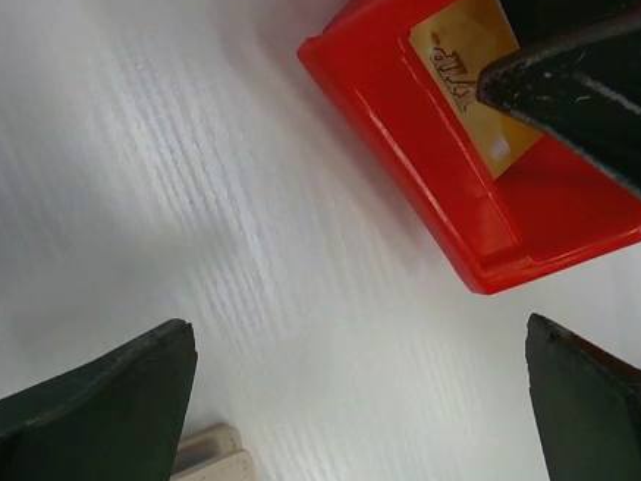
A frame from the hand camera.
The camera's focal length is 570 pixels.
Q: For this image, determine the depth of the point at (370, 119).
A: 6.9 in
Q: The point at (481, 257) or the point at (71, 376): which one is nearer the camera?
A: The point at (71, 376)
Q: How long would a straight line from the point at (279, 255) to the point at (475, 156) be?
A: 2.9 in
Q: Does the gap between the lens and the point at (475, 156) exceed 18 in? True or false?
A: False
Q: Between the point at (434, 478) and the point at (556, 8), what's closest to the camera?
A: The point at (556, 8)
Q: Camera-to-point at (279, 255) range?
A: 7.9 in
